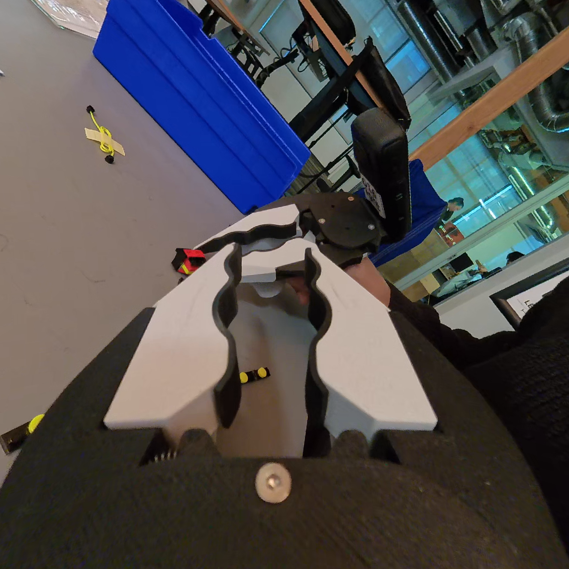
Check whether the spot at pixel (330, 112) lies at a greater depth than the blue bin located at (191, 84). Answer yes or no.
Yes

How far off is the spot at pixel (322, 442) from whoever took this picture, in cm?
Close to 26.4cm.

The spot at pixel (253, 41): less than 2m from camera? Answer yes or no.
No

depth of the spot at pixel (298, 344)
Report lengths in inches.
That's 13.2in.

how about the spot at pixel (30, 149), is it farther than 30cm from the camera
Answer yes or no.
No

